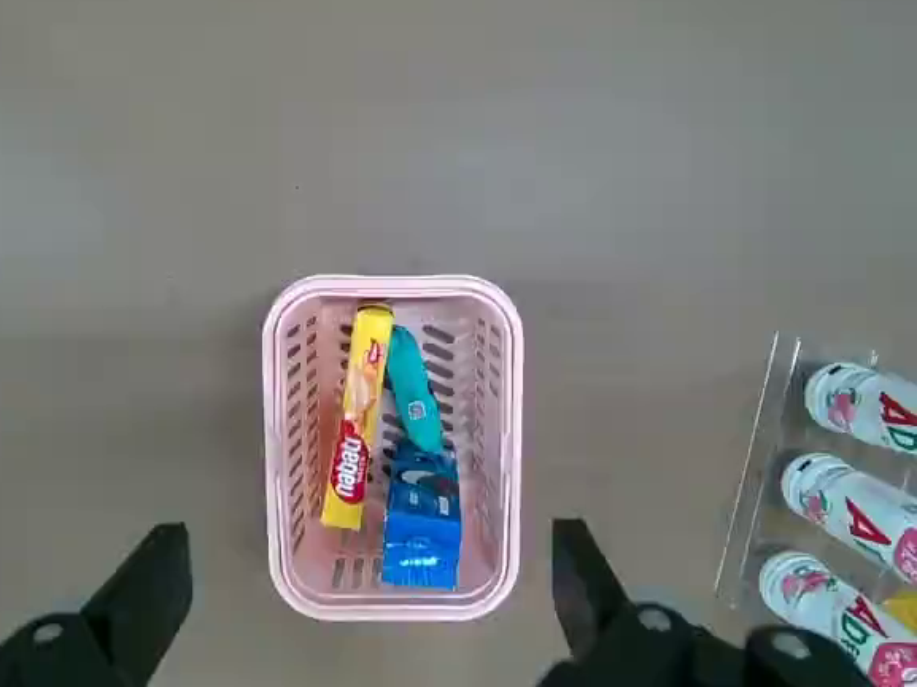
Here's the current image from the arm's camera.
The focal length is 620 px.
In the real world, how wide is the pink basket located at x=463, y=322? (Unit: cm) Just the number. 19.8
Find the distance between the pink basket located at x=463, y=322 and the camera. (Unit: cm) Just the number. 61.8
